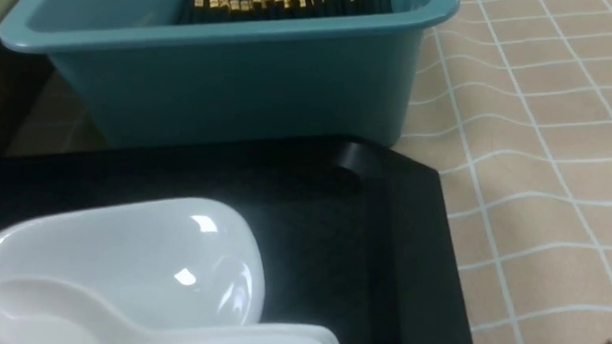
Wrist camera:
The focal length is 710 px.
Query: From where this photo was taken, how far away is the spot at pixel (449, 160)?
Result: ~15.5 inches.
Query: In this picture, how far from the camera is the spot at pixel (326, 264)?
Result: ~13.1 inches.
Query: What is the direct line distance between the spot at pixel (103, 87) and the spot at pixel (449, 160)?
Result: ~7.2 inches.
Query: Check which of the spot at pixel (436, 45) and the spot at pixel (129, 198) is farther from the camera.
Result: The spot at pixel (436, 45).
Query: Looking at this photo, is the spot at pixel (107, 244) farther from the camera than the spot at pixel (103, 87)?
Result: No.
Query: Depth of the spot at pixel (221, 41) from the viewer?
Result: ~13.8 inches.
